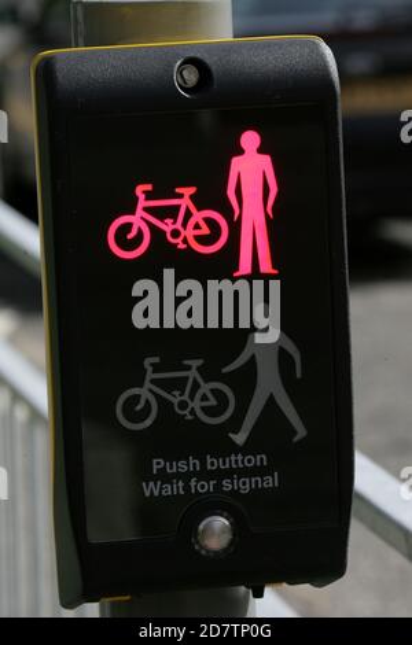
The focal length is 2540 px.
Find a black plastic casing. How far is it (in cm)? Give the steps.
Pixel: (140, 95)
Edges: (181, 45), (181, 585)
Apparent span = 585 - 45 = 540 px
Real span ≈ 27.0 cm
Distance from the camera = focal length * real span / apparent span = 2540 * 27.0 / 540 = 127.0 cm
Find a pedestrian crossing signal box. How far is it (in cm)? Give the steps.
Pixel: (194, 313)
Edges: (190, 45), (202, 585)
Apparent span = sqrt((202 - 190)^2 + (585 - 45)^2) = 540 px
Real span ≈ 27.0 cm
Distance from the camera = focal length * real span / apparent span = 2540 * 27.0 / 540 = 127.0 cm
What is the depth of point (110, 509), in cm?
128.4
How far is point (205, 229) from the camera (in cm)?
125.8
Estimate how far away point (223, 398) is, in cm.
127.3
